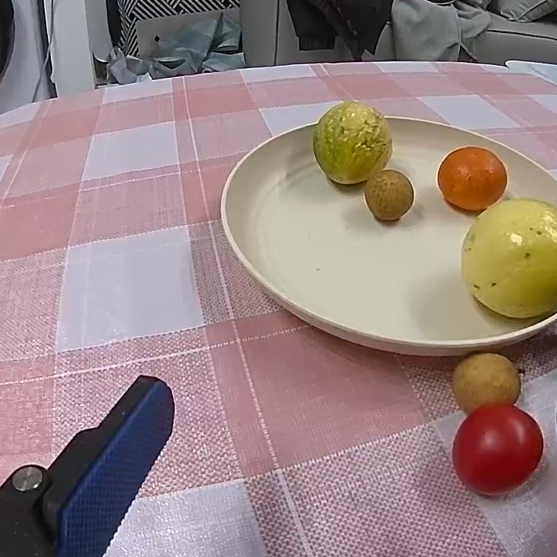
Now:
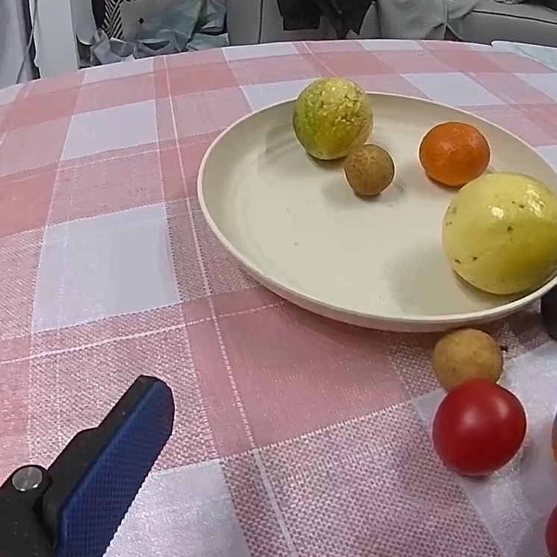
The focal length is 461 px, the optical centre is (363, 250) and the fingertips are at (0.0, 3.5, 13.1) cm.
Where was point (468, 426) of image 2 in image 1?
[487, 447]
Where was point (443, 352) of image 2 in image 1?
[462, 376]
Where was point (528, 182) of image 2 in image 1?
[545, 208]
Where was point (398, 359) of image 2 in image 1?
[418, 383]
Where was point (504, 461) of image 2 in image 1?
[521, 481]
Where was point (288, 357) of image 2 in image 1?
[311, 380]
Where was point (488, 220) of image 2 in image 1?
[506, 246]
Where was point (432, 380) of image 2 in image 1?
[451, 403]
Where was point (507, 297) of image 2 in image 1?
[525, 321]
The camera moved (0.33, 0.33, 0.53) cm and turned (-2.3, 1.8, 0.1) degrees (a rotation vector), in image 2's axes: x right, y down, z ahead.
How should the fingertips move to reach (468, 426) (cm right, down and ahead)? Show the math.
Match in image 1: (487, 447)
Lens distortion: too large to triangulate
Depth ≈ 15.1 cm
Right of the camera ≈ 3.7 cm
Down from the camera ≈ 6.2 cm
From the fingertips = (right, down, depth) - fingertips = (3.7, 6.2, 15.1) - (0.0, 3.5, 13.1) = (3.7, 2.7, 2.0) cm
Between the fingers? no
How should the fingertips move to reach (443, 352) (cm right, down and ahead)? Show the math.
Match in image 1: (462, 376)
Lens distortion: small
Corrected for the turn = (462, 376) rotated by (2.3, -1.8, -0.1) degrees = (446, 355)
Parallax in x = 446 - 443 = 3 px, too small to triangulate
Depth ≈ 18.6 cm
Right of the camera = (x - centre x) * depth / focal length = (443 - 363) * 18.6 / 461 = 3.2 cm
Down from the camera = (y - centre y) * depth / focal length = (352 - 250) * 18.6 / 461 = 4.1 cm
From the fingertips = (right, down, depth) - fingertips = (3.2, 4.1, 18.6) - (0.0, 3.5, 13.1) = (3.2, 0.6, 5.5) cm
Between the fingers? no
